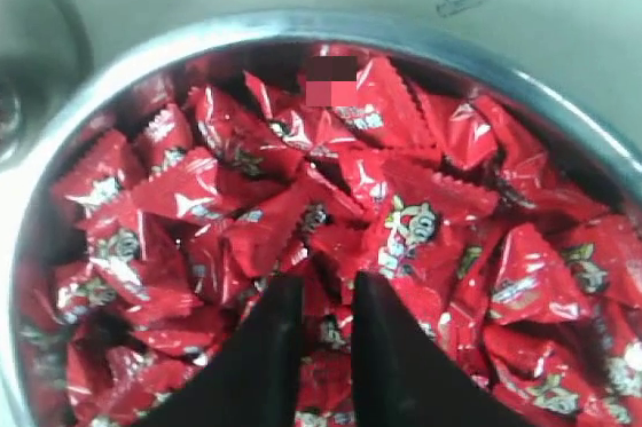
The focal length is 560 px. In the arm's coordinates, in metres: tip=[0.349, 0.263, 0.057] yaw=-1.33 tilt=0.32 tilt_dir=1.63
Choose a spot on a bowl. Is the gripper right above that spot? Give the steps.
Bowl: pixel (269, 40)
Going straight down, the gripper lands at: (371, 236)
Gap right in the picture: about -0.028 m
Gap up in the picture: about 0.052 m
Picture right, in the arm's axes = (cos(yaw), sin(yaw)) = (cos(-1.33), sin(-1.33)) = (0.238, -0.971)
Picture up, in the arm's axes = (-sin(yaw), cos(yaw)) = (0.971, 0.238)
Move = gap right * picture right + gap up * picture up = -0.028 * (0.238, -0.971) + 0.052 * (0.971, 0.238) = (0.044, 0.040) m
Goal = tip + move = (0.349, 0.263) + (0.044, 0.040) = (0.393, 0.303) m
Distance to move = sqrt(0.044^2 + 0.040^2) = 0.059 m
Lined up (within 0.02 m)? 0.059 >= 0.02, so no
